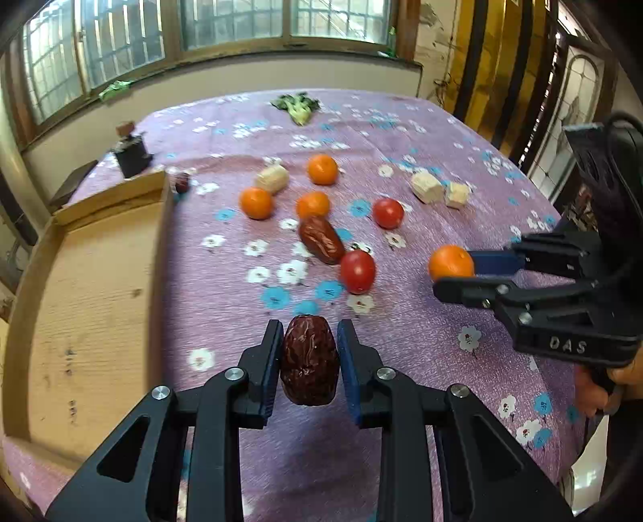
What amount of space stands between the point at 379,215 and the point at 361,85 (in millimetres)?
1310

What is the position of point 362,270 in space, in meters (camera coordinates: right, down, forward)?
(0.038, 0.005, 0.176)

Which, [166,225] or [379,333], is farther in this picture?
[166,225]

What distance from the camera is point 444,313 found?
180 mm

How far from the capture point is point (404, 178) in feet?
0.971

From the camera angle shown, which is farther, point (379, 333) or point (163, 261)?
point (163, 261)

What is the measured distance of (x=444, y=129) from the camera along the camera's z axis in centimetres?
46.1

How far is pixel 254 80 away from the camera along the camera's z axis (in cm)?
100.8

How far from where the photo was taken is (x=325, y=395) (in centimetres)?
9.9

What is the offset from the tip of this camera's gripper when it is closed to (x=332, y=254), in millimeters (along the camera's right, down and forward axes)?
(18, -41, 67)

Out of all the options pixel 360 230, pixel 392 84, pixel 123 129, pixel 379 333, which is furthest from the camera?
pixel 392 84

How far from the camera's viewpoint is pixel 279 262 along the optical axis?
210 mm

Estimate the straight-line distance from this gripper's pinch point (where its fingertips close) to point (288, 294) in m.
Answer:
0.062

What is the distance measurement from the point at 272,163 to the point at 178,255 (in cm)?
16.4

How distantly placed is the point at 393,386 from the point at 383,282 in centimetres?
13.4

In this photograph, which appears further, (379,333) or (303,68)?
(303,68)

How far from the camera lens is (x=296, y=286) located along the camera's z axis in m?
0.195

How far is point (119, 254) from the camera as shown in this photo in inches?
8.12

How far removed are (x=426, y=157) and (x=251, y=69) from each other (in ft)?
3.710

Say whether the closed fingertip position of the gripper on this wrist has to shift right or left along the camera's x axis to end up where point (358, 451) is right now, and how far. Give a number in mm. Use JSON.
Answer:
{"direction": "right", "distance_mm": 30}

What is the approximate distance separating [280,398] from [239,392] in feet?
0.258

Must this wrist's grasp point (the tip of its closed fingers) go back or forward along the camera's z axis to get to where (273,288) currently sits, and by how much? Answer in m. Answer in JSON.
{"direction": "forward", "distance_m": 0.062}

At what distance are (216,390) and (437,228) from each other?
0.827 feet

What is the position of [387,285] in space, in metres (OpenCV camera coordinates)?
(0.064, 0.018, 0.196)

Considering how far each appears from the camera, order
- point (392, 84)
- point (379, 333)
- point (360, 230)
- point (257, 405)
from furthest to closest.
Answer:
point (392, 84), point (360, 230), point (379, 333), point (257, 405)

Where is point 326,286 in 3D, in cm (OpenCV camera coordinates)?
(1.3, 1.8, 19.5)

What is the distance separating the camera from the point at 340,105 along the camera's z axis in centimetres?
50.2
